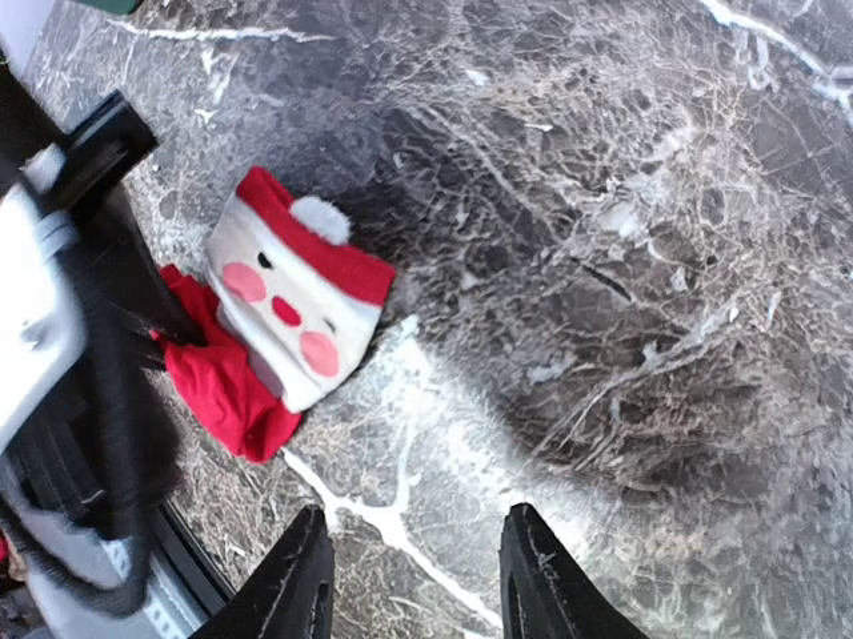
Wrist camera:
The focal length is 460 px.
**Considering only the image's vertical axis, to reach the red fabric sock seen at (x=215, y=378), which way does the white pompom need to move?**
down

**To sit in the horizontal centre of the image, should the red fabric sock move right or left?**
right

